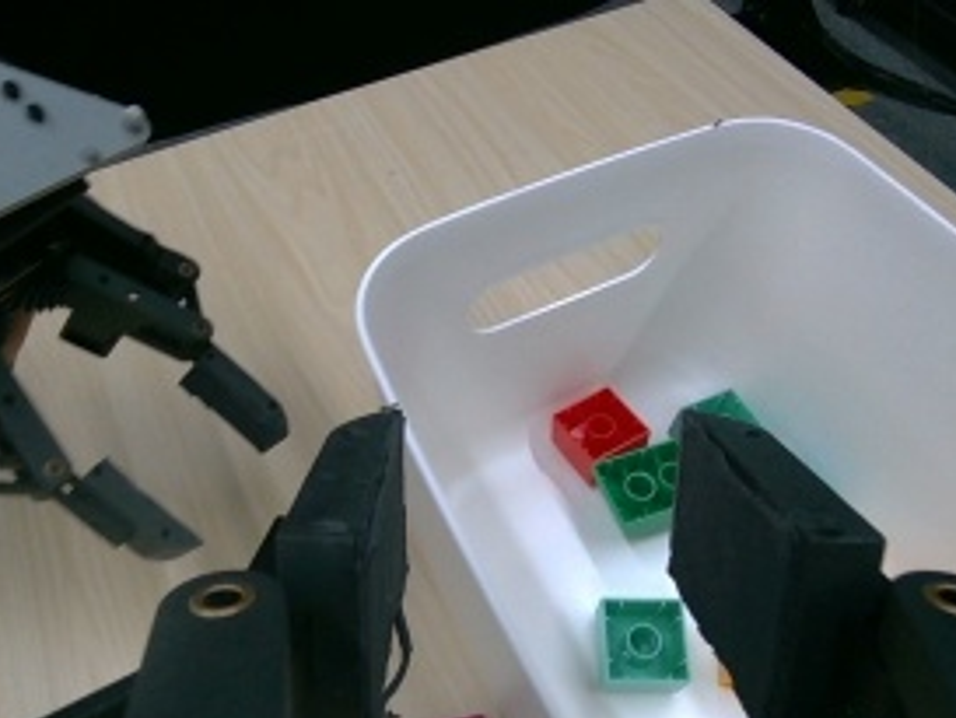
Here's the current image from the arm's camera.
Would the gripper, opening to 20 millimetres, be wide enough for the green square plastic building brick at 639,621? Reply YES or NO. NO.
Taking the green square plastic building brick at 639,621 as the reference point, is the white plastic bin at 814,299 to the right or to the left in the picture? Right.
